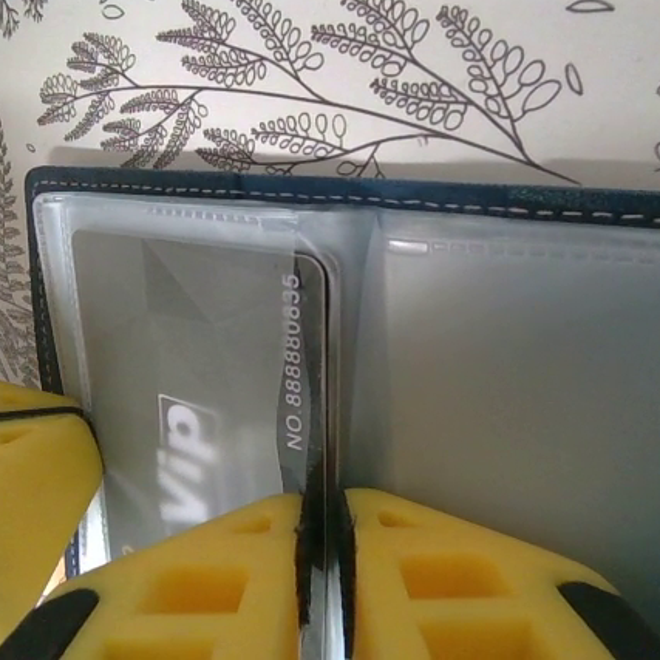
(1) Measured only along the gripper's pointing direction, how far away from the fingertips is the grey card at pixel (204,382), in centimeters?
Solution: 2.3 cm
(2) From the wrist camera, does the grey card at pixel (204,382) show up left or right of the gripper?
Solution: left
